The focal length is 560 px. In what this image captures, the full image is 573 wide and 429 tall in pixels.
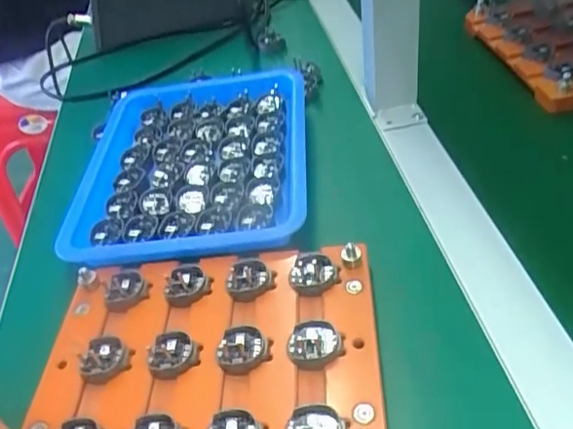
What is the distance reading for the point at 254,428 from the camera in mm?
272

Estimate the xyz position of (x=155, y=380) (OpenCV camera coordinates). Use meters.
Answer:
(-0.072, 0.091, 0.308)

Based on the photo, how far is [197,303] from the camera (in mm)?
342

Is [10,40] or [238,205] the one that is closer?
[238,205]

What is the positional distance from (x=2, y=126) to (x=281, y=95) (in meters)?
0.919

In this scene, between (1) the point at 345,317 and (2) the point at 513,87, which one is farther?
(2) the point at 513,87

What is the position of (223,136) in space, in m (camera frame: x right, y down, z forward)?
(-0.054, -0.067, 0.486)

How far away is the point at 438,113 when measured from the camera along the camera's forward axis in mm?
647

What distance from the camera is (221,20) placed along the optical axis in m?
0.682

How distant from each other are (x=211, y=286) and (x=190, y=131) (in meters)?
0.200

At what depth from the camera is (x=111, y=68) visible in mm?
668

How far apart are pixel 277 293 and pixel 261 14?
1.534 ft

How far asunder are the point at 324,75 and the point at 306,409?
1.201ft

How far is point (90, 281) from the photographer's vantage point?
0.364 m

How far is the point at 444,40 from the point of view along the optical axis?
451 millimetres

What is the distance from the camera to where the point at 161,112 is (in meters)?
0.519

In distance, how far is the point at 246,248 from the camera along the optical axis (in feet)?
1.197

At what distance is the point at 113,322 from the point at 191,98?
24.4 centimetres

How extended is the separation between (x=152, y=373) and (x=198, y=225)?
0.118 metres

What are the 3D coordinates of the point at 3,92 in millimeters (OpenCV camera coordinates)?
(-561, -242, 1114)

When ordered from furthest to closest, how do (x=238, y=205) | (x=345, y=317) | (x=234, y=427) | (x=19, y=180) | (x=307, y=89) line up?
(x=19, y=180) > (x=307, y=89) > (x=238, y=205) > (x=345, y=317) > (x=234, y=427)

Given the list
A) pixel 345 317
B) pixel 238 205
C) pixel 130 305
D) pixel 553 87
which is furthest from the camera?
pixel 553 87

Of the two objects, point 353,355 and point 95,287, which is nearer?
point 353,355
